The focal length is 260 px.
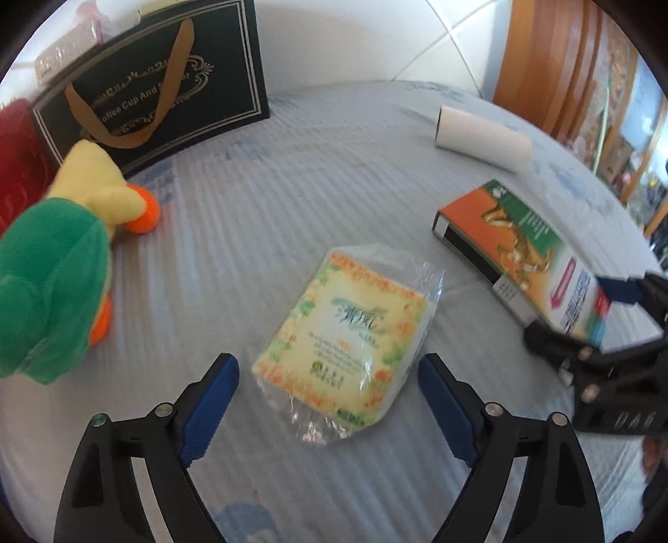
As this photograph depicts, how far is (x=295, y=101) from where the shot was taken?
0.948 feet

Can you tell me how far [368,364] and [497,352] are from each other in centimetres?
7.3

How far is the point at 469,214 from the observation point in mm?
138

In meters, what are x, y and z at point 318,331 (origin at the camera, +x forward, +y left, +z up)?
(0.114, 0.005, -0.021)

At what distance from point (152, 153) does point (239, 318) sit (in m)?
0.244

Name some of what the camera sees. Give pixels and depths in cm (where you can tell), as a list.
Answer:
- bed (251, 234): 15.9 cm
- black gift bag (167, 84)
- tissue pack (346, 346): 11.0 cm

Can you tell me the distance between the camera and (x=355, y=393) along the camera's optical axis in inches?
3.95

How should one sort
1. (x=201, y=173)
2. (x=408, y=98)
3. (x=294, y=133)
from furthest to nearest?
(x=408, y=98), (x=294, y=133), (x=201, y=173)

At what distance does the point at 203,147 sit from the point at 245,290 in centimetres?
20.4

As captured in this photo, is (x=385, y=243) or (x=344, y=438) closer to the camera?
(x=344, y=438)

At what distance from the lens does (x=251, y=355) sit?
11.8 cm

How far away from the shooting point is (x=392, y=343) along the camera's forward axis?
110mm

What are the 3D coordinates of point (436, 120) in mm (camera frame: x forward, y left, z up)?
(255, -134, 206)

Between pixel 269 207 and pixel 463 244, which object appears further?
pixel 269 207

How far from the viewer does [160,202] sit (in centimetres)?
18.6

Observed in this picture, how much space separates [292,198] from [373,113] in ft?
0.612

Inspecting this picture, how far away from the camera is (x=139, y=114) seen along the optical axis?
0.547 feet

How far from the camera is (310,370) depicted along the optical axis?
10.5 cm
